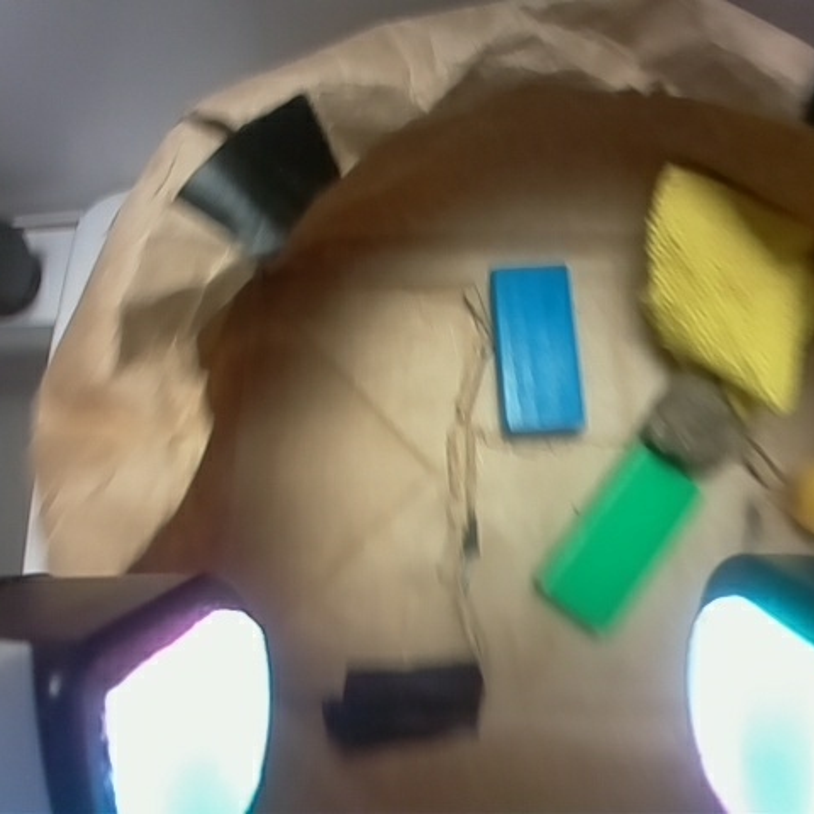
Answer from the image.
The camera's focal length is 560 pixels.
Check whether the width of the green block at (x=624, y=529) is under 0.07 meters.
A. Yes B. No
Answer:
A
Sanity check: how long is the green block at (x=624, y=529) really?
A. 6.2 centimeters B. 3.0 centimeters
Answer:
A
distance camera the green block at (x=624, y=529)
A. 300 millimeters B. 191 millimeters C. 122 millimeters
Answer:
B
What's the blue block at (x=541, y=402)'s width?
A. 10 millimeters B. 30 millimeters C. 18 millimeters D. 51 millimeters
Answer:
B
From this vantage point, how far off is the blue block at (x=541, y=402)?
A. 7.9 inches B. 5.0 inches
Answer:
A
